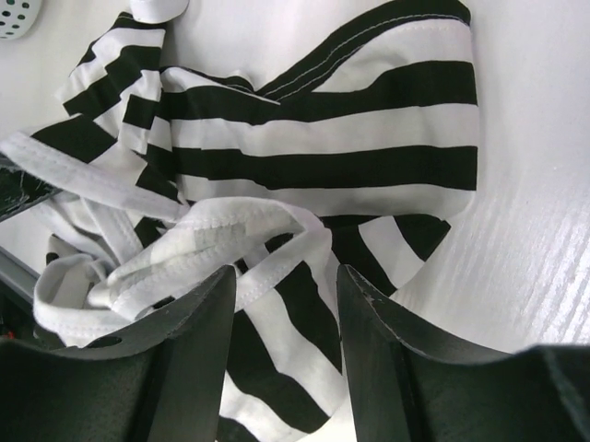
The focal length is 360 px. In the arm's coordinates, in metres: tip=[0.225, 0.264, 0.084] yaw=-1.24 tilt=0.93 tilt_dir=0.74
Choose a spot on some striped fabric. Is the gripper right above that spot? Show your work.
Striped fabric: at (361, 135)
Spot straight below the gripper: (297, 269)
Error right in the picture ≈ 0.014 m
Error up in the picture ≈ 0.065 m
Picture right, in the arm's axes = (cos(yaw), sin(yaw)) = (cos(-1.24), sin(-1.24)) = (0.325, -0.946)
Picture up, in the arm's axes = (-sin(yaw), cos(yaw)) = (0.946, 0.325)
Move = error right × picture right + error up × picture up = 0.014 × (0.325, -0.946) + 0.065 × (0.946, 0.325) = (0.066, 0.008) m
Goal = tip + move = (0.225, 0.264) + (0.066, 0.008) = (0.291, 0.272) m
Distance to move = √(0.066² + 0.008²) = 0.066 m
Lined up (within 0.02 m)? 0.066 ≥ 0.02, so no
